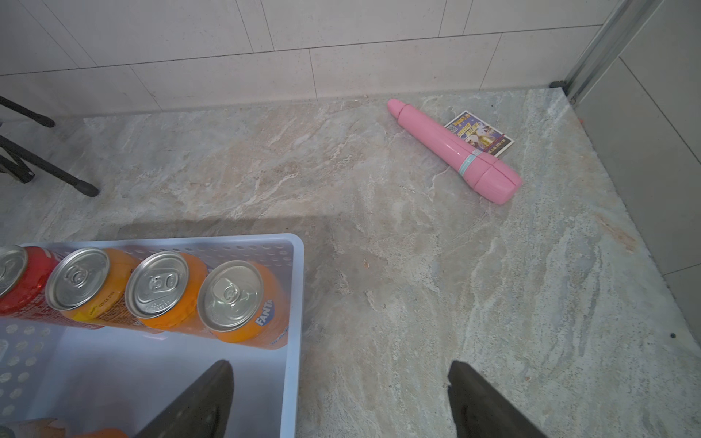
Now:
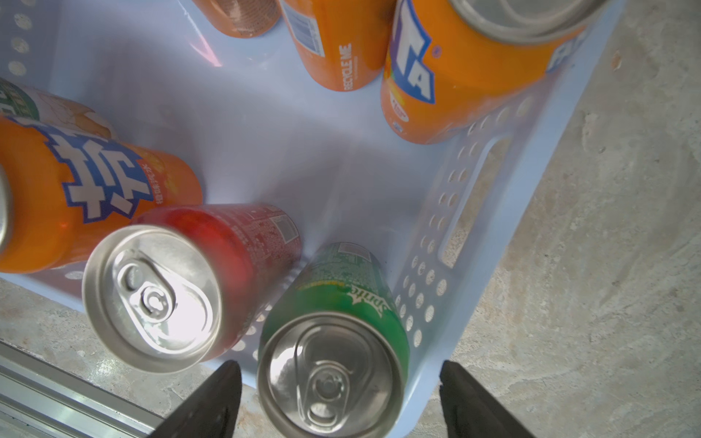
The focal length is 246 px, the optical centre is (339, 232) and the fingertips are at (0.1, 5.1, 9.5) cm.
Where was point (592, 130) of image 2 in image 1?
[373, 298]
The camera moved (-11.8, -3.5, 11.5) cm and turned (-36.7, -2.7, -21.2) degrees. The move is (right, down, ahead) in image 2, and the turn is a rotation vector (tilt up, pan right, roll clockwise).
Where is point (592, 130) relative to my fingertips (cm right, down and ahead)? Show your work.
Same point in image 1: (373, 298)
Lens distortion: small
Corrected for the turn = (373, 298) rotated by (36.7, 2.7, 21.2) degrees = (389, 149)
Parallax in x = 389 - 592 = -203 px
Pixels from centre = 389 - 339 = 50 px
Depth = (focal length * move right - pixels from centre * move ahead) / parallax = (246 * (-11.8) - 50 * 11.5) / (-203) = (-2902.8 - 575) / (-203) = -3477.8 / (-203) = 17.1 cm
Right of the camera ~ 17.6 cm
Down from the camera ~ -6.6 cm
From the fingertips = (right, down, depth) - fingertips = (17.6, -6.6, 17.1) - (0.1, 5.1, 9.5) = (17.5, -11.7, 7.6) cm
Would the fingertips close on that exact spot? no
